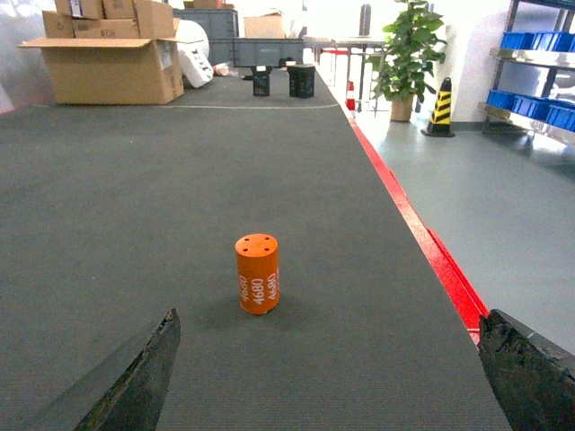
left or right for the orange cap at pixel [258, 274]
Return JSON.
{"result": "left"}
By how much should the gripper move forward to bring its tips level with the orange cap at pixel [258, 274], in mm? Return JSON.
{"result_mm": 223}
